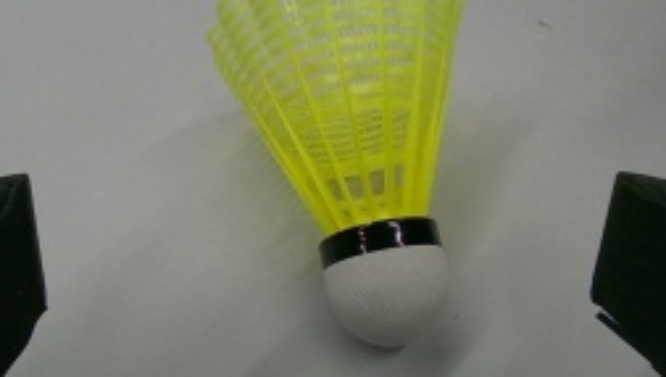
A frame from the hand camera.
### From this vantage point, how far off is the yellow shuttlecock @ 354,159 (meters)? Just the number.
0.122

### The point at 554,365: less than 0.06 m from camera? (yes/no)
No

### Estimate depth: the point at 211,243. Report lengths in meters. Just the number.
0.147

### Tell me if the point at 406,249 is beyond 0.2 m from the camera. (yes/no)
No

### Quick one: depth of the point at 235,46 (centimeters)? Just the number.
13.0

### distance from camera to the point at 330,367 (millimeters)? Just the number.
129

